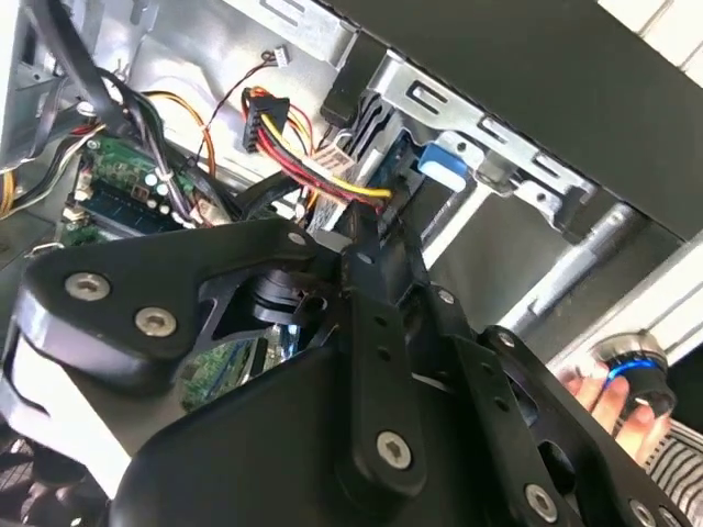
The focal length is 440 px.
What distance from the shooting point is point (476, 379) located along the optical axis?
88mm

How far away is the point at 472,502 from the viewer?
6.8 cm

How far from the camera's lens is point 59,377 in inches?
2.53

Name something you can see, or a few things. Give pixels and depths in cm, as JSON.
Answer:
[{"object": "blue-ringed knob", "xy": [632, 368], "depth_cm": 38.0}]

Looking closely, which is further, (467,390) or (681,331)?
(681,331)

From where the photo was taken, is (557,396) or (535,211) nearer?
(557,396)

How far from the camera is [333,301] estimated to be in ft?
0.356

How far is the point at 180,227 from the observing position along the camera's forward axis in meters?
0.315

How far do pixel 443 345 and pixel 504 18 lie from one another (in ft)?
0.283

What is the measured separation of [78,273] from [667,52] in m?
0.350

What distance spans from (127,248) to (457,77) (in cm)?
9.5

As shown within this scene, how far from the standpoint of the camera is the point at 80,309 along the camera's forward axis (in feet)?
0.211

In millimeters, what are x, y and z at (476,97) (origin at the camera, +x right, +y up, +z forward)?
(36, 47, 123)

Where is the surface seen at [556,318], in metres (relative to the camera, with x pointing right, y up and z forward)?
(0.079, -0.022, 0.165)

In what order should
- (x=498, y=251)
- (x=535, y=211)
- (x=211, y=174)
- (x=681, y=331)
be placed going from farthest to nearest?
(x=681, y=331), (x=211, y=174), (x=498, y=251), (x=535, y=211)

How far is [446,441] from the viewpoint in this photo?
0.078 metres

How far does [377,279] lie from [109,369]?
0.219ft

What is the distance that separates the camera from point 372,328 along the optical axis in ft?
0.287
